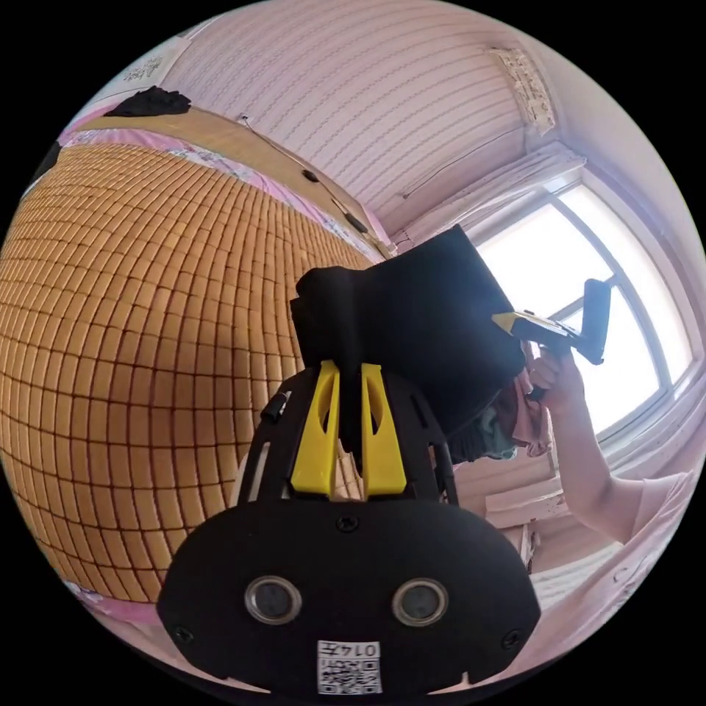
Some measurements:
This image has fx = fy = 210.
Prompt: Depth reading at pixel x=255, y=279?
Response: 358 millimetres

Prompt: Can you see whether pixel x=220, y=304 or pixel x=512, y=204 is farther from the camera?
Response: pixel x=512, y=204

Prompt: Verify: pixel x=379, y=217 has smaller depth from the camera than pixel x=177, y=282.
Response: no

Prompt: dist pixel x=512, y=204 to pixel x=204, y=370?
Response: 2511 millimetres

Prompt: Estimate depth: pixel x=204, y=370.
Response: 228 millimetres

